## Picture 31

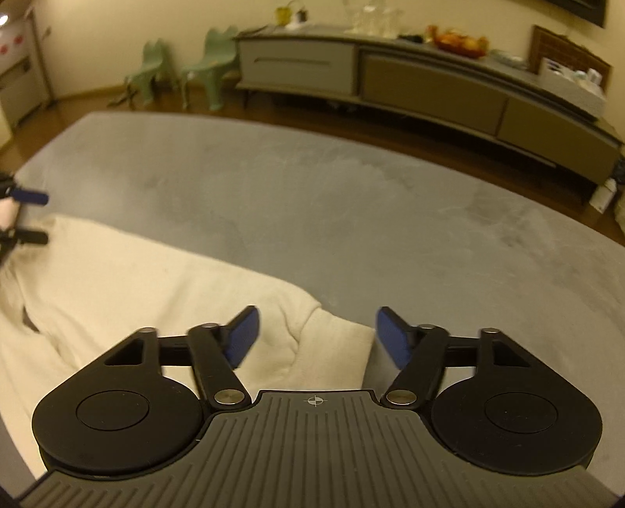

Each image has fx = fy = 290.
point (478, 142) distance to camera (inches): 44
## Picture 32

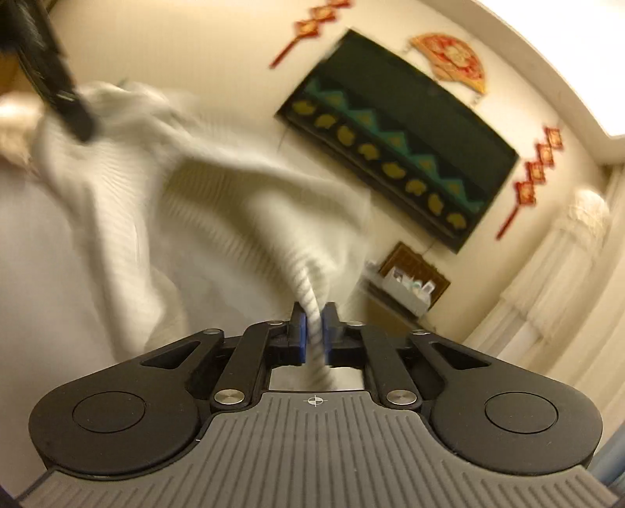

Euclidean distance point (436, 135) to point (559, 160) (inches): 39
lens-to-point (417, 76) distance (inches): 60
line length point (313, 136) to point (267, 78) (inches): 22
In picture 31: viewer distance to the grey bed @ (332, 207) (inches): 10
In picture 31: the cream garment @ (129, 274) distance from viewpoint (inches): 9
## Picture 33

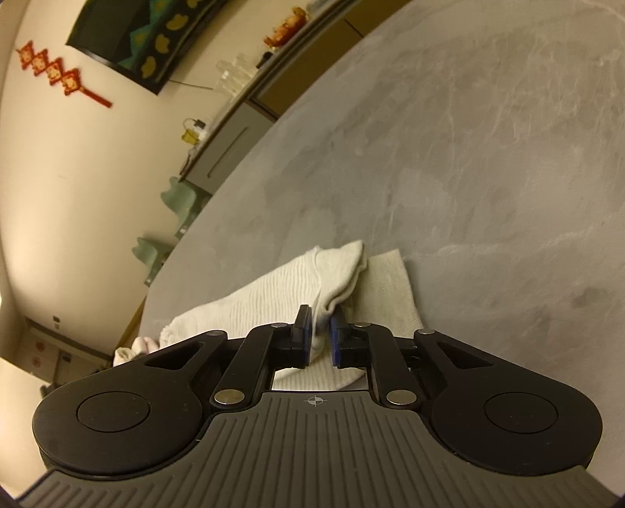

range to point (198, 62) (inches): 53
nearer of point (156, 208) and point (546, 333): point (546, 333)
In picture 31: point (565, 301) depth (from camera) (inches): 7
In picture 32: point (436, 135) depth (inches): 62
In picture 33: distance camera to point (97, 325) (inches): 131
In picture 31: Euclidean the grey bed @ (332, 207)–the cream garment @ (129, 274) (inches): 8
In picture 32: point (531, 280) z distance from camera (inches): 55
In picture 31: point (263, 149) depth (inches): 13
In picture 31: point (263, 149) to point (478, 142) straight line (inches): 46
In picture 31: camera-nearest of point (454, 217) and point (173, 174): point (454, 217)
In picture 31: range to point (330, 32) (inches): 40
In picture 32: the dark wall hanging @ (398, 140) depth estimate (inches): 63
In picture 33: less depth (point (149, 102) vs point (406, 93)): point (406, 93)
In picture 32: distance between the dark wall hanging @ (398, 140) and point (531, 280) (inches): 45
